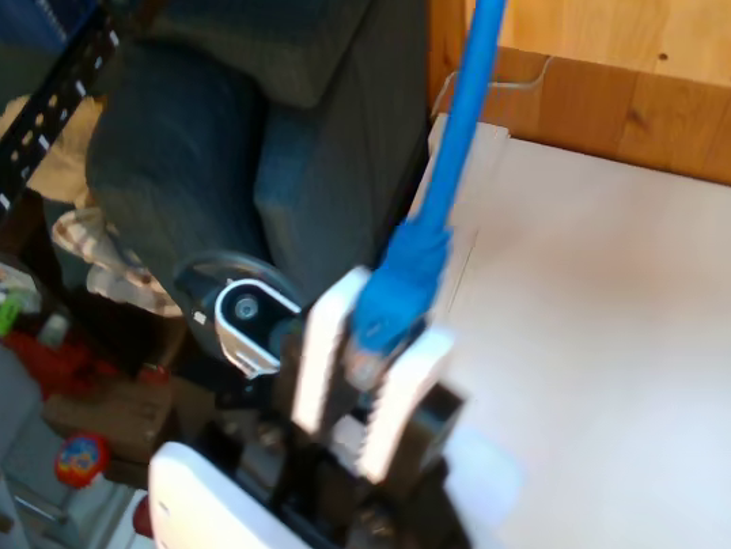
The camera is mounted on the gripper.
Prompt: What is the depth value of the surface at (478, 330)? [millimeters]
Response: 1734

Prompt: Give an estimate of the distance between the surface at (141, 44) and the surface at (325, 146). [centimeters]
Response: 30.5

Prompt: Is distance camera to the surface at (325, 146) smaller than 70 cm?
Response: Nope.

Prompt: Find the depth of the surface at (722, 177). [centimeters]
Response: 202.4

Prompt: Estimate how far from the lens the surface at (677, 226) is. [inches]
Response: 76.1

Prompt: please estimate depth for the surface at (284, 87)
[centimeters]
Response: 118.9

